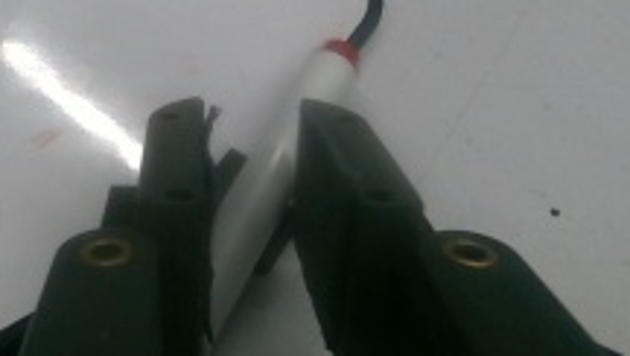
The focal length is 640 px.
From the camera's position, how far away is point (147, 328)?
0.192ft

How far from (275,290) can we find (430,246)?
1.87 inches

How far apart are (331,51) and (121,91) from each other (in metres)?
0.05

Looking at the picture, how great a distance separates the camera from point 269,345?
0.11 meters

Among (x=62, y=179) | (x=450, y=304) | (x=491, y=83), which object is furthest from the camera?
(x=491, y=83)

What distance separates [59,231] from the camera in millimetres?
105

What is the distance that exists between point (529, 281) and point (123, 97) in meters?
0.08

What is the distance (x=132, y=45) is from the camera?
12.7cm

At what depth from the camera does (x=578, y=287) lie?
0.14 meters

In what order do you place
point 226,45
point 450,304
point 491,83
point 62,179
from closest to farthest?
point 450,304 → point 62,179 → point 226,45 → point 491,83

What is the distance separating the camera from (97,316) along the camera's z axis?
0.06 meters

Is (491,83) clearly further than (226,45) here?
Yes

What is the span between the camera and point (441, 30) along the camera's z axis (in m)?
0.16

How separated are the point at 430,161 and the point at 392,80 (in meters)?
0.02

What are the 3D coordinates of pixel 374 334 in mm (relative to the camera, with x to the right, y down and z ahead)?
(7, 19, 80)

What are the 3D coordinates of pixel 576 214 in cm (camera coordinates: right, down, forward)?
(5.3, 0.7, 14.5)

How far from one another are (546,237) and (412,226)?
7.3cm

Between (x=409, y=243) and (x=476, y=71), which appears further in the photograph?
(x=476, y=71)

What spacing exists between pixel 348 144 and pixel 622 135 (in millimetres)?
97

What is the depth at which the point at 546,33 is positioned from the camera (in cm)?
16.8

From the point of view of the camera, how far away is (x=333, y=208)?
0.08m

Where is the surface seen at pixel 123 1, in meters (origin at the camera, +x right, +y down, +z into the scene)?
(-0.041, -0.038, 0.131)
